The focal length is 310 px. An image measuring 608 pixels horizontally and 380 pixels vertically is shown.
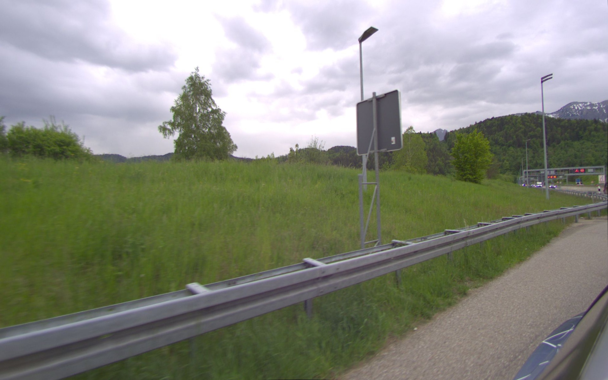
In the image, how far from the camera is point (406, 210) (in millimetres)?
10410

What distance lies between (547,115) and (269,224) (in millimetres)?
30847

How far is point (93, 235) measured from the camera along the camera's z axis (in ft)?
11.9

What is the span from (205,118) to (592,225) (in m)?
29.7

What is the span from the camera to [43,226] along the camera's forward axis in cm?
391

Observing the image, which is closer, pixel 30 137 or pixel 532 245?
pixel 532 245

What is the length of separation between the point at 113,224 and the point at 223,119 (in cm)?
3033

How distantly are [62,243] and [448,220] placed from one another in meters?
9.38

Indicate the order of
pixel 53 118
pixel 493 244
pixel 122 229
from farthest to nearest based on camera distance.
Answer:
pixel 53 118 > pixel 493 244 > pixel 122 229

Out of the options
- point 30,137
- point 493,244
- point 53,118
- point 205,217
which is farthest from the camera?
point 53,118

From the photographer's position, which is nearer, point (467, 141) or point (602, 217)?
point (602, 217)

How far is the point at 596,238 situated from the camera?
30.1 ft

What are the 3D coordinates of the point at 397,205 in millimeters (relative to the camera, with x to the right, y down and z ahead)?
(3308, 625, 10637)

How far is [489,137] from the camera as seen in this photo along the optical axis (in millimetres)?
34355

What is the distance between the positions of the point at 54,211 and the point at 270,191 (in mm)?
5475

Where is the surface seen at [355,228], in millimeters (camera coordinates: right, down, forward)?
(1215, 892, 6856)

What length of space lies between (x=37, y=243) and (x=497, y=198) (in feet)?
68.3

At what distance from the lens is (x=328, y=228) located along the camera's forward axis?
20.0 feet

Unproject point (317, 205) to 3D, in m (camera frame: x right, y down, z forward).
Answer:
(0.48, 0.51, 8.66)

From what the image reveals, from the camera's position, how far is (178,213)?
531 centimetres

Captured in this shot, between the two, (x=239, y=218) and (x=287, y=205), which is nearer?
(x=239, y=218)

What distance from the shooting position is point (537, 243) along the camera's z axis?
807 centimetres

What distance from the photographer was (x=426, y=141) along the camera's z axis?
46.2 meters
